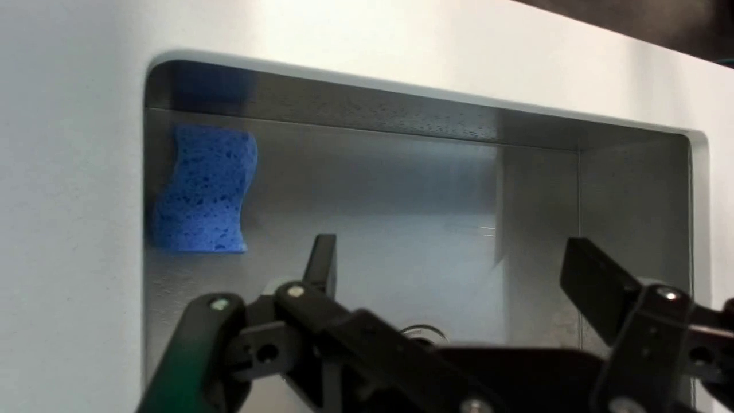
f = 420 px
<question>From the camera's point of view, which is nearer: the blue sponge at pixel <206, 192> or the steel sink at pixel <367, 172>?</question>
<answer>The blue sponge.</answer>
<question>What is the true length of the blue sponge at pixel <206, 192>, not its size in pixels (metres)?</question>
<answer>0.113 m.</answer>
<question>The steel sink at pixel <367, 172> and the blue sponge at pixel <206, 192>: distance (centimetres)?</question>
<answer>17.5 cm.</answer>
